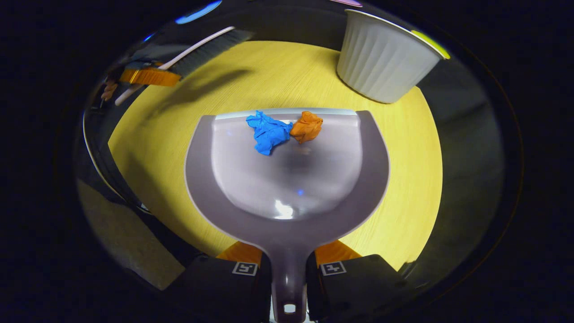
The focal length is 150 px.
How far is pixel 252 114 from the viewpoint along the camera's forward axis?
0.167 m

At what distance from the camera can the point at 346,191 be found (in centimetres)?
15.1

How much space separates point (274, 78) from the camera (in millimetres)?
267

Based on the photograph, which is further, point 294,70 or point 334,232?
point 294,70

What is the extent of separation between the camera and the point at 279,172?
0.163 meters

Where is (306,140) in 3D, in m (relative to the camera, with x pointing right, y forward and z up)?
(0.022, 0.166, 0.033)

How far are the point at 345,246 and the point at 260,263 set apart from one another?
0.067m

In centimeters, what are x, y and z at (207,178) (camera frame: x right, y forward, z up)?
(-9.1, 14.4, -1.8)

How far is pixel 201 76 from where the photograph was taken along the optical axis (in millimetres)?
283

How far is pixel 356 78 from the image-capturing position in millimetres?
218

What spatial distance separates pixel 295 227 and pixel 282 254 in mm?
41

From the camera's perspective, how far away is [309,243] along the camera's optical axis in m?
0.101

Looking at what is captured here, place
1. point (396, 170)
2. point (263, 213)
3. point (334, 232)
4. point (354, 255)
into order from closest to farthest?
point (354, 255), point (334, 232), point (263, 213), point (396, 170)

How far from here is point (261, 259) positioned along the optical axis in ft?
0.261

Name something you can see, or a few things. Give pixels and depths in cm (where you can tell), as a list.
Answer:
- broom [197, 46]
- lilac dustpan [287, 188]: 15.8 cm
- orange paper [306, 126]: 15.8 cm
- bin [381, 61]
- crumpled blue paper [267, 132]: 16.2 cm

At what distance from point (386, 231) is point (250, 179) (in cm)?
23.2

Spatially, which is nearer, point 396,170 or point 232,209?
point 232,209

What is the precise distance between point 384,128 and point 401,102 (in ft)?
0.483
